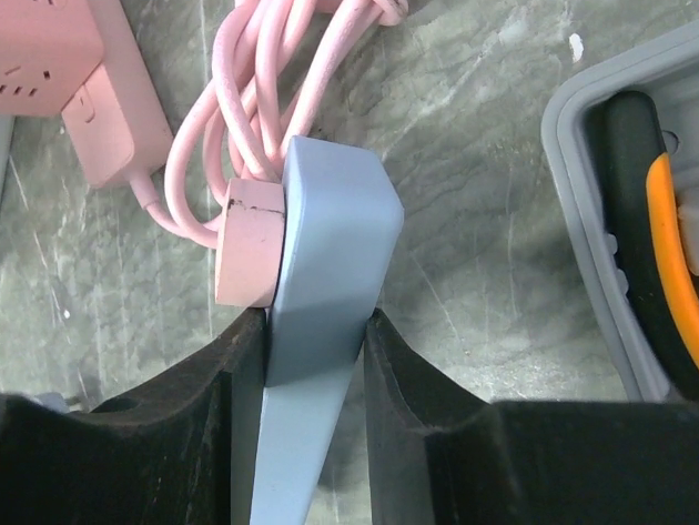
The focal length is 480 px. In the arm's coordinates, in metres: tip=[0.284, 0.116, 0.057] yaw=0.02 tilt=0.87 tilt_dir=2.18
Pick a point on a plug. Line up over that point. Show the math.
Plug: at (11, 48)
Where the gripper would land: (317, 316)
Error right in the picture ~ -0.125 m
Error up in the picture ~ 0.091 m
Picture right, in the arm's axes = (cos(yaw), sin(yaw)) = (cos(0.02), sin(0.02)) = (1.000, 0.020)
Picture up, in the arm's axes = (-sin(yaw), cos(yaw)) = (-0.020, 1.000)
Move = error right * picture right + error up * picture up = -0.125 * (1.000, 0.020) + 0.091 * (-0.020, 1.000) = (-0.127, 0.088) m
New position = tip + move = (0.284, 0.116) + (-0.127, 0.088) = (0.157, 0.204) m
Distance to move = sqrt((-0.127)**2 + 0.088**2) = 0.155 m
Already lined up (within 0.02 m)? 0.155 >= 0.02, so no
